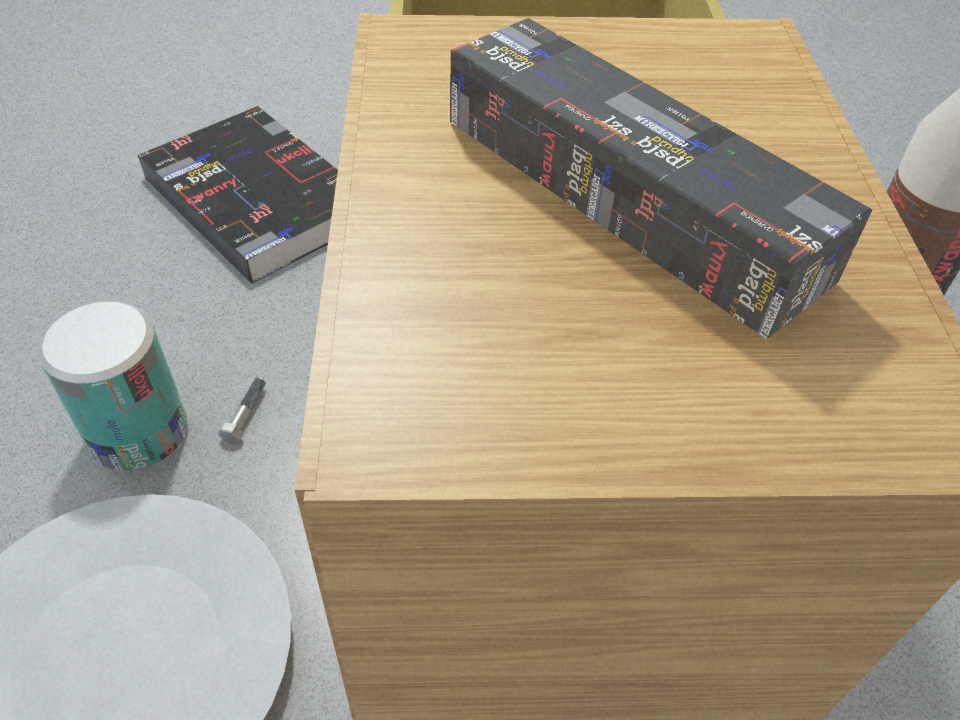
How far does the bolt seen at (241, 413) lie from the point of view of this shot?
a: 44 centimeters
b: 21 centimeters
c: 65 centimeters
d: 30 centimeters
-> c
Is it the case that the box seen at (657, 173) lies farther from the camera than the spot at (918, 228)?
a: Yes
b: No
-> b
Find the distance between the bolt seen at (241, 413) and the book seen at (248, 190).
a: 37 centimeters
b: 26 centimeters
-> b
Range to the book seen at (248, 190)?
a: 81 centimeters
b: 177 centimeters
c: 119 centimeters
d: 54 centimeters
-> a
Camera distance of the can seen at (115, 384)?
a: 34 centimeters
b: 56 centimeters
-> b
From this vantage point, how far off is the spot at (840, 713)?
a: 36 centimeters
b: 53 centimeters
-> b
Does the spot at (104, 330) fall at a range of less than 20 centimeters from the camera?
a: Yes
b: No
-> b
the spot at (786, 458) vs the spot at (305, 167), which is further away
a: the spot at (305, 167)
b: the spot at (786, 458)
-> a
